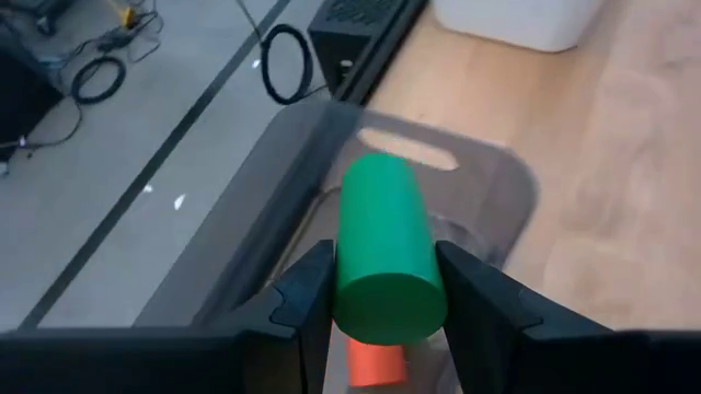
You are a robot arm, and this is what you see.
- When you look at this photo, can you tell me which of the two, the point at (x=426, y=299) or the point at (x=49, y=137), is positioned farther away from the camera that took it?
Options: the point at (x=426, y=299) | the point at (x=49, y=137)
- the point at (x=49, y=137)
- Measure the point at (x=670, y=293) to the point at (x=376, y=222), straight line.
Options: 103 millimetres | 54 millimetres | 198 millimetres | 28 millimetres
- 198 millimetres
- the point at (x=376, y=222) or the point at (x=338, y=123) nearer to camera
Options: the point at (x=376, y=222) | the point at (x=338, y=123)
- the point at (x=376, y=222)
- The point at (x=516, y=59) closer than the point at (x=670, y=293)?
Options: No | Yes
- No
